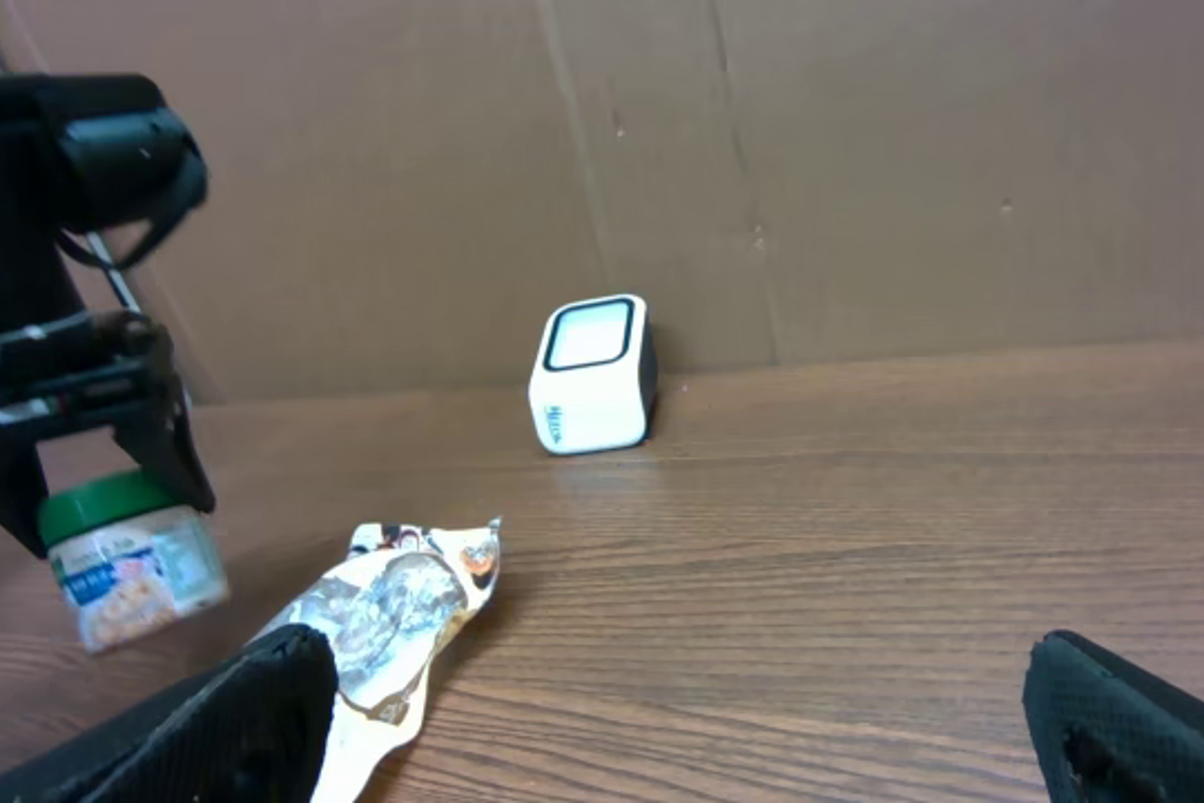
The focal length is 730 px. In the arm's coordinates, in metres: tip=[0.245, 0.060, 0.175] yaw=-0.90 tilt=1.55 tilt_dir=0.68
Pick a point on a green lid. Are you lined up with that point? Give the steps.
Green lid: at (119, 498)
Going straight down, the gripper lands: below the image
Offset right in the image: about -0.292 m
Offset up in the image: about 0.215 m
Image right, in the arm's axes = (cos(yaw), sin(yaw)) = (cos(-0.90), sin(-0.90)) = (0.622, -0.783)
Image up, in the arm's axes = (-sin(yaw), cos(yaw)) = (0.783, 0.622)
Move = offset right * image right + offset up * image up = -0.292 * (0.622, -0.783) + 0.215 * (0.783, 0.622) = (-0.013, 0.362) m
New position = tip + move = (0.245, 0.060) + (-0.013, 0.362) = (0.232, 0.422) m
Distance to move = sqrt((-0.013)^2 + 0.362^2) = 0.362 m
Lined up (within 0.02 m)? 0.362 >= 0.02, so no
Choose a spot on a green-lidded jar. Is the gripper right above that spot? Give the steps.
Green-lidded jar: at (134, 558)
Going straight down, the gripper lands: below the image
Offset right in the image: about -0.287 m
Offset up in the image: about 0.200 m
Image right, in the arm's axes = (cos(yaw), sin(yaw)) = (cos(-0.90), sin(-0.90)) = (0.622, -0.783)
Image up, in the arm's axes = (-sin(yaw), cos(yaw)) = (0.783, 0.622)
Move = offset right * image right + offset up * image up = -0.287 * (0.622, -0.783) + 0.200 * (0.783, 0.622) = (-0.022, 0.349) m
New position = tip + move = (0.245, 0.060) + (-0.022, 0.349) = (0.223, 0.409) m
Distance to move = sqrt((-0.022)^2 + 0.349^2) = 0.350 m
Lined up (within 0.02 m)? 0.350 >= 0.02, so no
